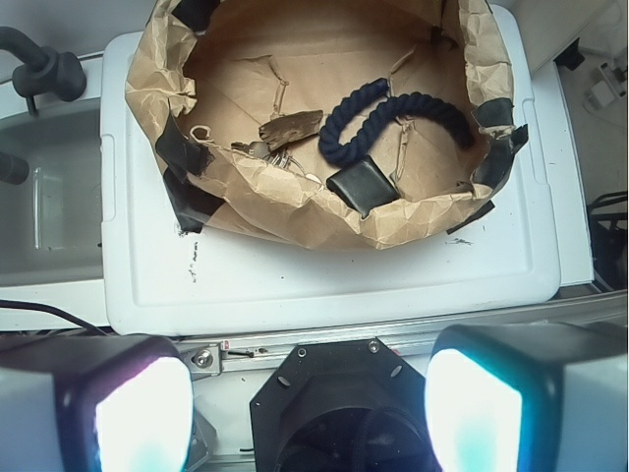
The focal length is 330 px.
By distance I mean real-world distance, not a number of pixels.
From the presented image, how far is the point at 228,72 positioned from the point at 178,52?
0.278ft

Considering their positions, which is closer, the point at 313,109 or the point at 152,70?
the point at 152,70

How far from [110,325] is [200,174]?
0.654 ft

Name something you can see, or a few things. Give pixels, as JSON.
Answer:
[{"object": "black square wallet", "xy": [363, 185]}, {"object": "wood chip", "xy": [292, 125]}, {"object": "ring", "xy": [280, 155]}, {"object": "brown paper basket", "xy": [294, 211]}]

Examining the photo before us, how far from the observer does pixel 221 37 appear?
11.06 inches

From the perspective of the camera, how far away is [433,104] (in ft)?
0.907

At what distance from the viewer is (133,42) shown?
12.22 inches

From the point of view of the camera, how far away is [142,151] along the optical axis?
0.309 metres

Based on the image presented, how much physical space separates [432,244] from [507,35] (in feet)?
0.750

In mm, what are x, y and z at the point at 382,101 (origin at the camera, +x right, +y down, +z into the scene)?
(76, -126, 291)

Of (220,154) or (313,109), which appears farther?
(313,109)

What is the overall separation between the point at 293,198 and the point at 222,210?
75 mm

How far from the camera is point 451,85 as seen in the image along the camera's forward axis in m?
0.277

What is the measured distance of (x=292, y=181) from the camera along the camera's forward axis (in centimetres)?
18.7

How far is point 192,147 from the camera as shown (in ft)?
0.635

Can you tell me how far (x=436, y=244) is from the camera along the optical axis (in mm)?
293

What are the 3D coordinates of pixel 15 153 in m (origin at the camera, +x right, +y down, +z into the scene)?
(-0.310, -0.095, 0.326)
